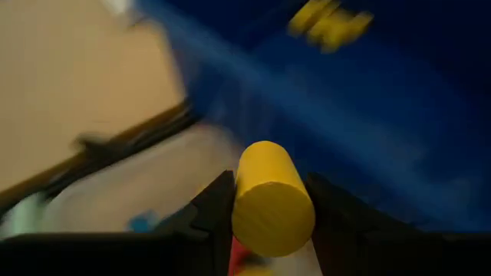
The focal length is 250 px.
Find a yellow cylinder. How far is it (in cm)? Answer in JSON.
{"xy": [273, 215], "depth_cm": 8.8}
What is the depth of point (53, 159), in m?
0.423
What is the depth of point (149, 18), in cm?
25.1
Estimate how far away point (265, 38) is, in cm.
52.2
